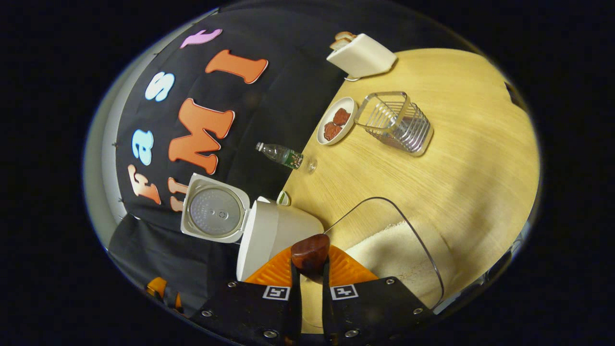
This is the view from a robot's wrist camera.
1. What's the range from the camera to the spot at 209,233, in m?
0.409m
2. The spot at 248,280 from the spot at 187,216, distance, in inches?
18.4in
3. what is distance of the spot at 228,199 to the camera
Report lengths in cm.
46.4cm
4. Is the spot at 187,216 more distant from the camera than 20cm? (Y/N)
Y
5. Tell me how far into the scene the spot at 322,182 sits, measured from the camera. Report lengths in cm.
49.3cm
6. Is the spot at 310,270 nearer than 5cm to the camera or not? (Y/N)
N
